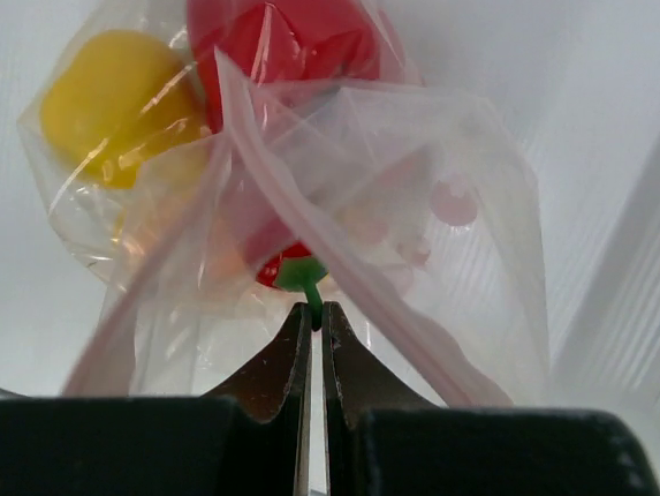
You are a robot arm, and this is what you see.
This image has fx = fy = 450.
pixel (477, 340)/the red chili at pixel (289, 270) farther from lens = pixel (477, 340)
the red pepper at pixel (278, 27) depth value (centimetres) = 17.5
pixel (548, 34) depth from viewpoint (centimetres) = 23.1
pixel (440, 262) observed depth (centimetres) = 27.5
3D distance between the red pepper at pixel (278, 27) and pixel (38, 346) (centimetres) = 27.7
